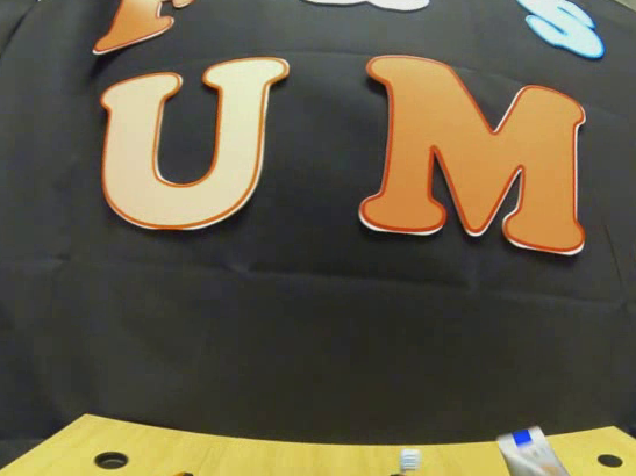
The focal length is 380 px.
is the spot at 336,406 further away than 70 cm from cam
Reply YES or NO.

NO.

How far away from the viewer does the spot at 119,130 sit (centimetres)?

53.4

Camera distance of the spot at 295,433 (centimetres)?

51.5

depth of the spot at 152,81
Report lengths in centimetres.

54.3

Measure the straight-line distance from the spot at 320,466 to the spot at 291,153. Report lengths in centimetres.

52.2

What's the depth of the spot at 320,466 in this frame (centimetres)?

44.7

